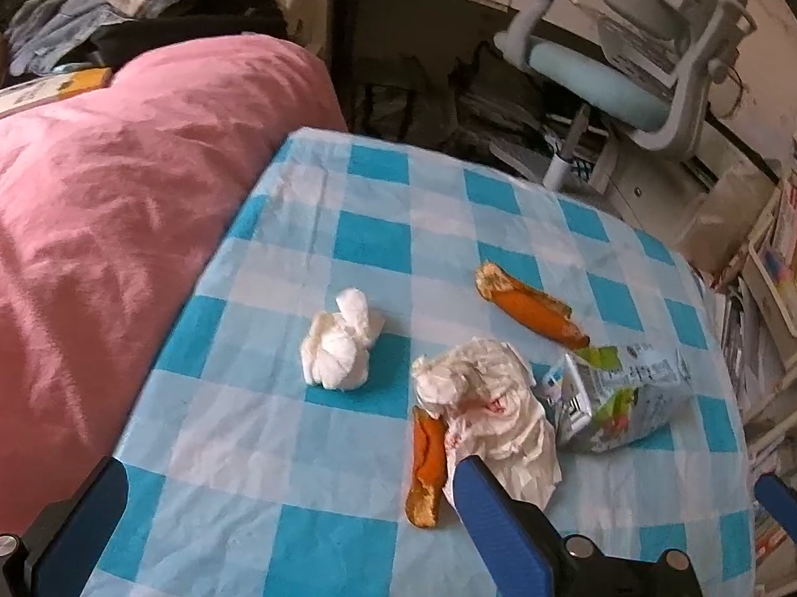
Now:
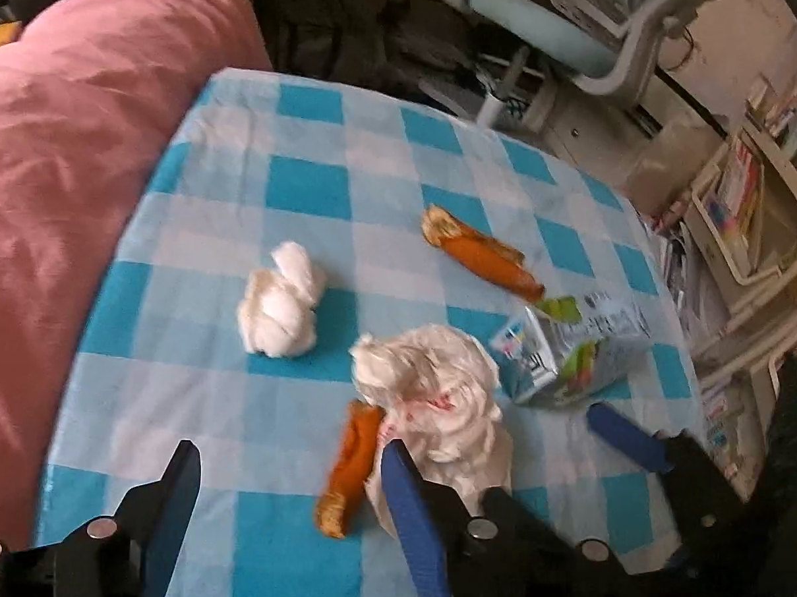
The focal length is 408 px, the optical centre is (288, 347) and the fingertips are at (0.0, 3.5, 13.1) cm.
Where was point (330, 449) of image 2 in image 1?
[374, 473]
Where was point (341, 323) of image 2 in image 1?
[393, 363]
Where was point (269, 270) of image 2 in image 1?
[331, 313]
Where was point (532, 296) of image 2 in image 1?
[576, 346]
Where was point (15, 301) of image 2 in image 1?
[101, 318]
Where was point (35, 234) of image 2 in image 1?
[124, 263]
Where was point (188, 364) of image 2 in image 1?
[252, 389]
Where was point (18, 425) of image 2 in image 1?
[90, 423]
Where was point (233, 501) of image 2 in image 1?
[276, 513]
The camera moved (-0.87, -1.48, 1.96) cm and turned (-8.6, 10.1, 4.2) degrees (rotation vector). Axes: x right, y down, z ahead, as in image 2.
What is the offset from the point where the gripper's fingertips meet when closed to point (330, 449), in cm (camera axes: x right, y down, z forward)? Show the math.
In image 1: (374, 473)
Lens distortion: too large to triangulate
Depth ≈ 17.9 cm
Right of the camera = (x - centre x) * depth / focal length = (330 - 288) * 17.9 / 408 = 1.8 cm
Down from the camera = (y - centre y) * depth / focal length = (449 - 347) * 17.9 / 408 = 4.5 cm
From the fingertips = (right, down, depth) - fingertips = (1.8, 4.5, 17.9) - (0.0, 3.5, 13.1) = (1.8, 1.0, 4.8) cm
Between the fingers? no
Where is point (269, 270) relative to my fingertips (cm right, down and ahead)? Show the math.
In image 1: (331, 313)
Lens distortion: small
With the camera's turn undone = (331, 313) rotated by (8.6, -10.1, -4.2) degrees = (254, 250)
Parallax in y = 250 - 270 = -20 px
Pixels from centre = 250 - 347 = -97 px
Depth = (focal length * move down - pixels from centre * move ahead) / parallax = (408 * (-1.48) - (-97) * 1.96) / (-20) = (-603.84 - (-190.12)) / (-20) = -413.72 / (-20) = 20.7 cm
Right of the camera = (x - centre x) * depth / focal length = (269 - 288) * 20.7 / 408 = -1.0 cm
Down from the camera = (y - centre y) * depth / focal length = (270 - 347) * 20.7 / 408 = -3.9 cm
From the fingertips = (right, down, depth) - fingertips = (-1.0, -3.9, 20.7) - (0.0, 3.5, 13.1) = (-1.0, -7.4, 7.6) cm
Between the fingers? no
